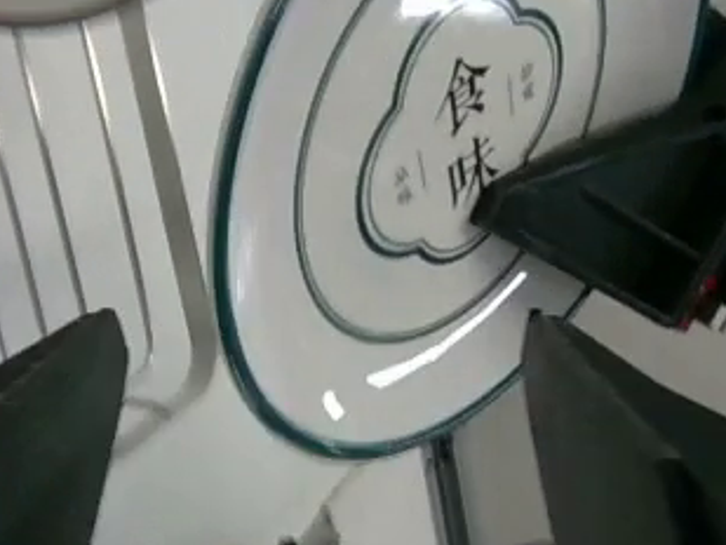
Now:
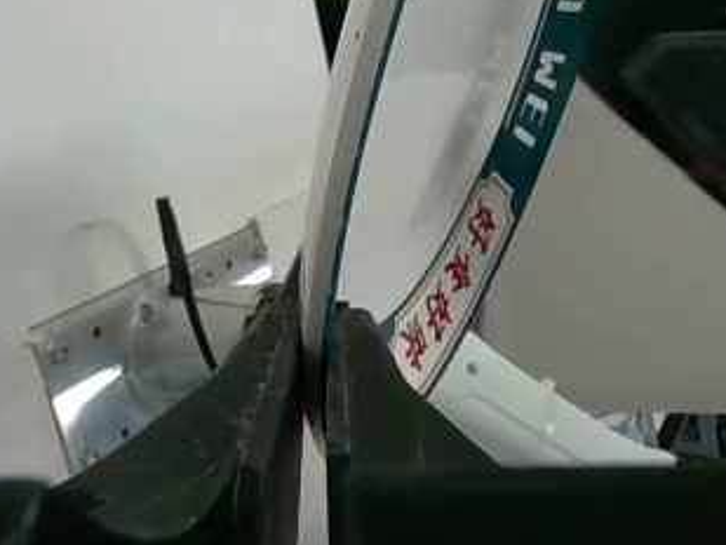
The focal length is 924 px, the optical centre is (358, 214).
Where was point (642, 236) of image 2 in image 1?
hidden
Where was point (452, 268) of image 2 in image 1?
out of view
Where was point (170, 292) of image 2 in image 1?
out of view
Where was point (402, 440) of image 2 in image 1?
on the gripper
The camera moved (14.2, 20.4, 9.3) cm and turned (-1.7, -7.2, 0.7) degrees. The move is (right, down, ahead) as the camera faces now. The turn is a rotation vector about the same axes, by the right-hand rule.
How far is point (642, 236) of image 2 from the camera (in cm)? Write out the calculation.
Match in image 1: hidden, so can't triangulate
Estimated depth ~ 88.2 cm
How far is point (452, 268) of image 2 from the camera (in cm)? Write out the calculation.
Match in image 1: out of view, so can't triangulate
Estimated depth ~ 23.7 cm
